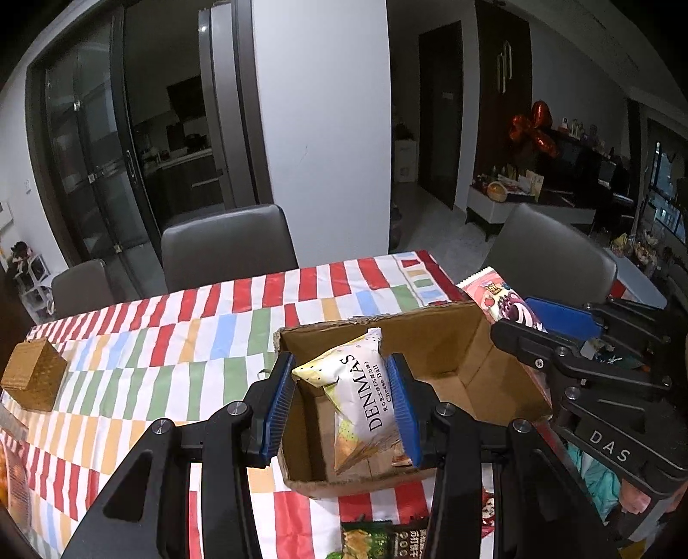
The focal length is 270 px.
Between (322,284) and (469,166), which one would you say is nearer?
(322,284)

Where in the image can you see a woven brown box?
(35,381)

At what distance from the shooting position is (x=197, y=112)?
2362 mm

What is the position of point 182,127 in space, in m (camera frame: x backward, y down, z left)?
(-2.438, -2.115, 2.026)

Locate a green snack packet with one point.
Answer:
[370, 540]

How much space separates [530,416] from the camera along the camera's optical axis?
0.623 ft

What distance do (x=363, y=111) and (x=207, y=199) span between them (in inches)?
101.68

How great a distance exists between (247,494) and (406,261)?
1.875 feet

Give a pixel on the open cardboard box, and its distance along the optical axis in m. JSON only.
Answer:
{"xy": [469, 344], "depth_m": 0.306}

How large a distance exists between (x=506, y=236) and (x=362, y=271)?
444 millimetres

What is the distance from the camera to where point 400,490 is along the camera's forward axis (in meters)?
0.24

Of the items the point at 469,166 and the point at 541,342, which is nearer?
the point at 541,342

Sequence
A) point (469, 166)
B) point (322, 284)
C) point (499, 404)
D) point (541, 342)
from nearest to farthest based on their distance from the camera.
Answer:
point (541, 342) < point (499, 404) < point (322, 284) < point (469, 166)

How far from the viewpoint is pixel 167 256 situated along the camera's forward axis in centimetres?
60.0

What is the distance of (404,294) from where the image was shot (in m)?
0.50

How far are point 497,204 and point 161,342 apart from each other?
225.5 centimetres

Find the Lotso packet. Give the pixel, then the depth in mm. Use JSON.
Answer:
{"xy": [499, 301], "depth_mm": 135}

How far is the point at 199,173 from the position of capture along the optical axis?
2.63 m

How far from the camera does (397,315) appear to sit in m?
0.25

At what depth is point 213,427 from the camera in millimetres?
66

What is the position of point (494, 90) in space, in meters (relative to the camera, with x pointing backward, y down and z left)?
(-1.461, -1.710, -1.303)
